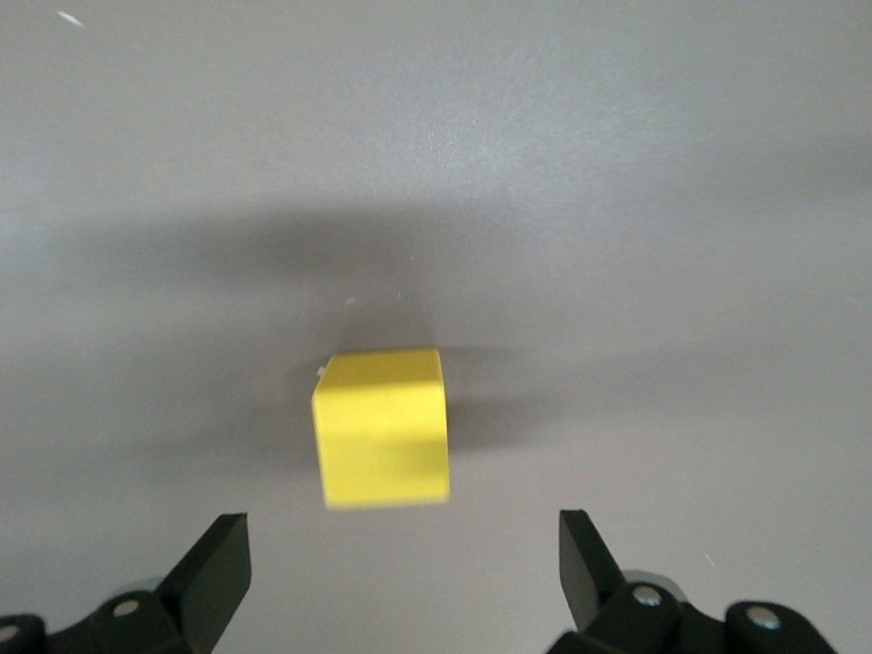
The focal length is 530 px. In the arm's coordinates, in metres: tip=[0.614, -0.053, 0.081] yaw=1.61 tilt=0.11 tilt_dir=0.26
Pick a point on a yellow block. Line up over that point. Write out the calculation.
Yellow block: at (376, 401)
Spot straight below the gripper: (407, 453)
Offset right in the picture ~ -0.011 m
Offset up in the picture ~ 0.022 m
Picture right, in the arm's axes = (cos(yaw), sin(yaw)) = (cos(1.61), sin(1.61)) = (-0.039, 0.999)
Picture up, in the arm's axes = (-sin(yaw), cos(yaw)) = (-0.999, -0.039)
Move = offset right * picture right + offset up * picture up = -0.011 * (-0.039, 0.999) + 0.022 * (-0.999, -0.039) = (-0.022, -0.012) m
Goal = tip + move = (0.614, -0.053) + (-0.022, -0.012) = (0.592, -0.065) m
Length of the move = sqrt((-0.022)**2 + (-0.012)**2) = 0.025 m
Lined up before the move (within 0.02 m)? 0.025 >= 0.02, so no
